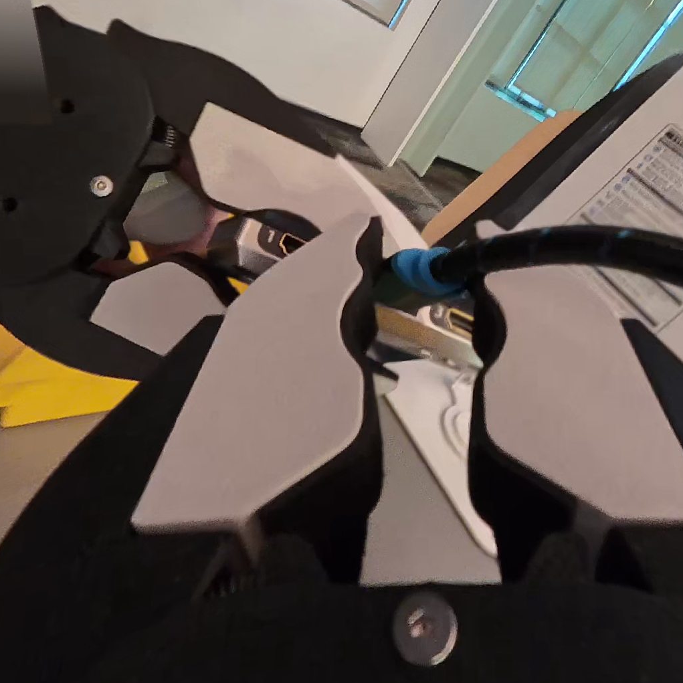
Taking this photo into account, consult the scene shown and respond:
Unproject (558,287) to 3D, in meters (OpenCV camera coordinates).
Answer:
(0.042, -0.011, 0.096)

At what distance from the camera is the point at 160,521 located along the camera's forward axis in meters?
0.072

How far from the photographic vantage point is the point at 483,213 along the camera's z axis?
507 mm

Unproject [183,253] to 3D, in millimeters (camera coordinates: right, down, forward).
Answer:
(-45, -29, 171)

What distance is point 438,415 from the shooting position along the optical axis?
0.593 m

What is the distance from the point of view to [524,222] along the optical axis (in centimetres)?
48.0

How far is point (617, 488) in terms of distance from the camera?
6.5cm

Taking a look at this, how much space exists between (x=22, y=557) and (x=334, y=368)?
1.65 inches

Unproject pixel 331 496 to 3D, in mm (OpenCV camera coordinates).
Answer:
(0, 19, 75)

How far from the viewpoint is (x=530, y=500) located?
6.9 centimetres

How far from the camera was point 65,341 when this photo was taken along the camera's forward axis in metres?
0.169

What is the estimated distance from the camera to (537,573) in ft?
0.195

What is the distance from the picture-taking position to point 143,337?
0.557 feet
